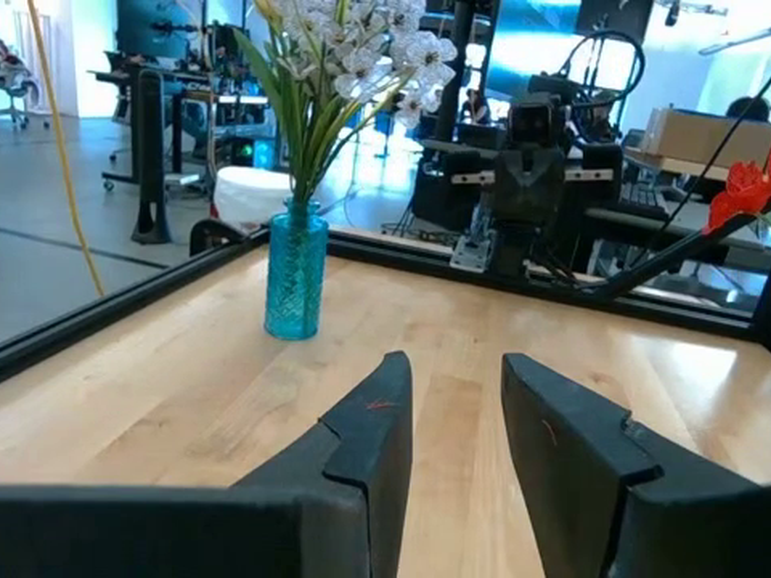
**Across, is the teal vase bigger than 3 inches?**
no

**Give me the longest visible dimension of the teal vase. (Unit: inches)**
5.4 inches

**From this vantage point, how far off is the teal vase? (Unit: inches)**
19.4 inches

